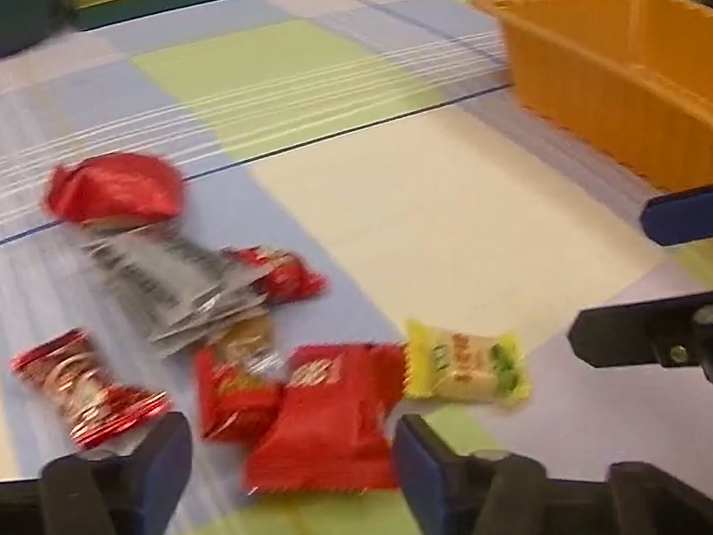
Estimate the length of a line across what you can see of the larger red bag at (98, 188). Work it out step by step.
Real size ≈ 6.3 cm
Opposite edges: (46, 186), (184, 193)
Apparent size = √((184 − 46)² + (193 − 186)²) = 138 px
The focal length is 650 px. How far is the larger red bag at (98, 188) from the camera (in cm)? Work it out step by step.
Depth = focal length × real size / apparent size = 650 × 6.3 / 138 = 29.7 cm
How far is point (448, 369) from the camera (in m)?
0.213
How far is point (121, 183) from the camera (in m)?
0.276
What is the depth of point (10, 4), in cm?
44.8
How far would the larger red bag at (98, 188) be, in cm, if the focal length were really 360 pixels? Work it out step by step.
Depth = focal length × real size / apparent size = 360 × 6.3 / 138 = 16.4 cm
